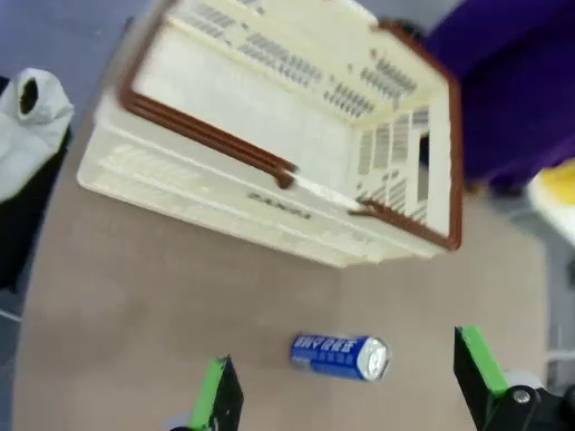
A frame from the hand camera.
**Question:** What's nearer the camera in this picture, the basket @ (213, 143) or the can @ (339, 358)? Reply in plain English.
**Answer:** I'd say the basket.

**Question:** From this photo, how wide is the can @ (339, 358)? Reply in plain English.
**Answer:** About 47mm, judging by the image.

